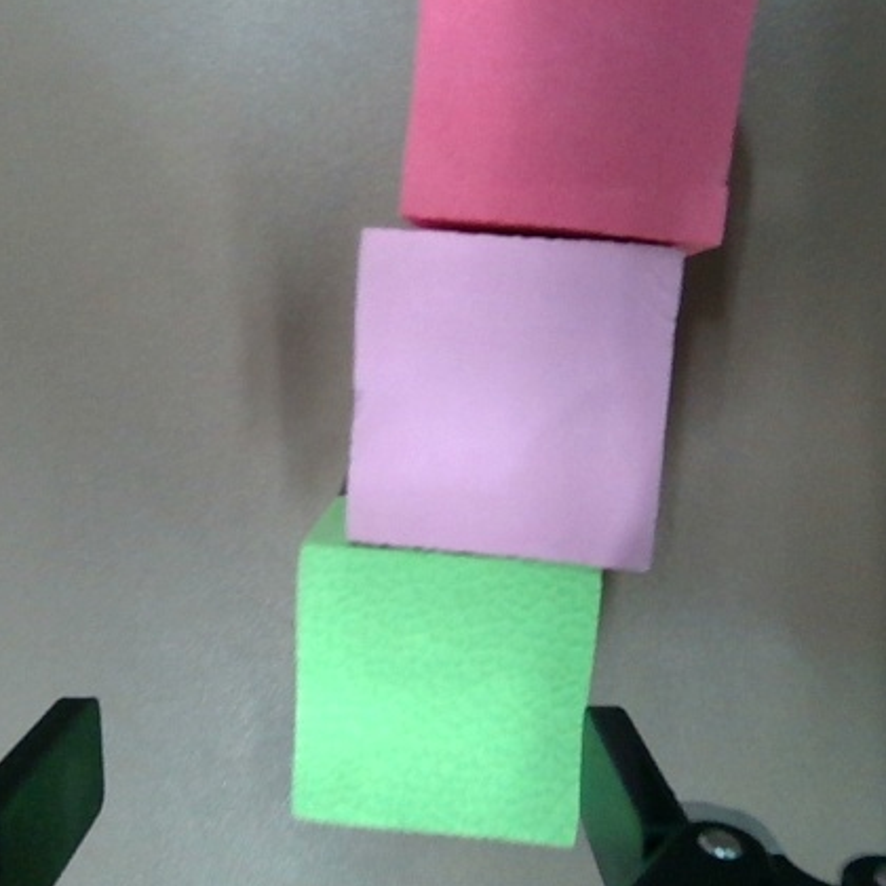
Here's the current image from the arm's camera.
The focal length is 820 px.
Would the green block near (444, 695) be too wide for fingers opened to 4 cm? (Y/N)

Y

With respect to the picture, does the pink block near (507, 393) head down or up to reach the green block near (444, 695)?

down

